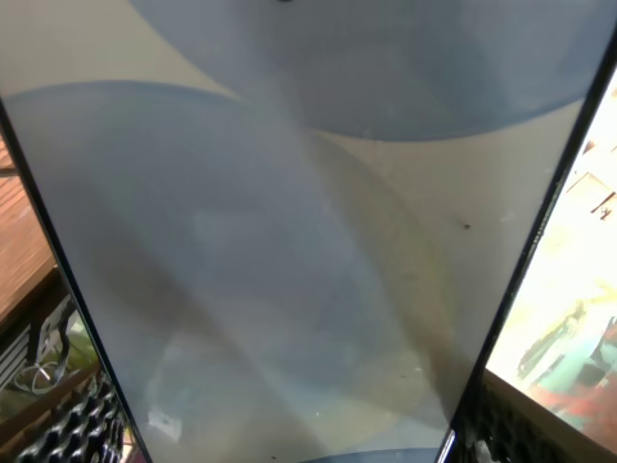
I need to know: is the spot at pixel column 451, row 398 over 2.3 inches from the camera? Answer yes or no.
yes
Looking at this photo, is the spot at pixel column 107, row 167 or the spot at pixel column 306, row 434 farther from where the picture was taken?
the spot at pixel column 306, row 434
From where this photo was taken, how far away is the spot at pixel column 79, row 421?
roughly 2.8 inches
What's the depth of the spot at pixel column 354, row 237 in this frame?
roughly 2.8 inches
Measure the spot at pixel column 364, row 245 to the spot at pixel column 429, row 341, straight line.
roughly 1.1 inches
